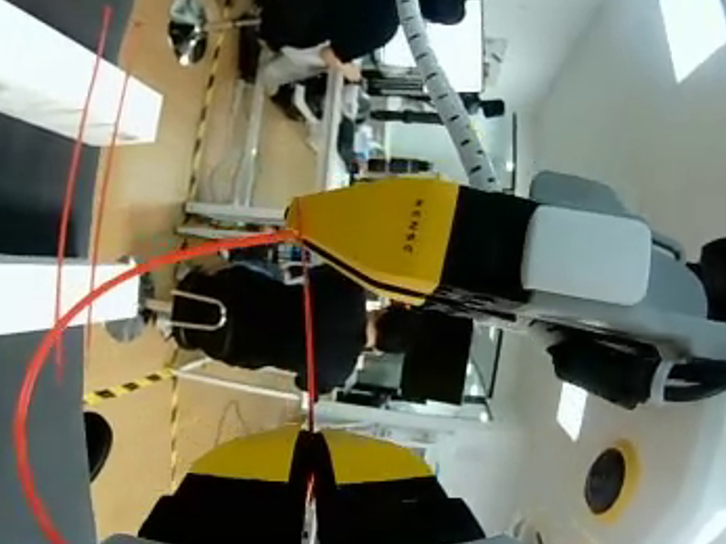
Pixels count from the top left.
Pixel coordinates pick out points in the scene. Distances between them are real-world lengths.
distance from pixel column 436, row 155 to pixel column 561, row 417 is roughly 3.54 m
Measured in 3D, the distance from pixel column 201, row 185 to pixel column 649, row 141 is 2.81 m.
As the crow flies, pixel column 86, row 40 to pixel column 432, row 434 is 4.86 m.
Out of pixel column 201, row 185 and pixel column 436, row 155, the one further from the camera is pixel column 436, row 155.
Measured from the camera, pixel column 561, row 417 is 3.60 m away.
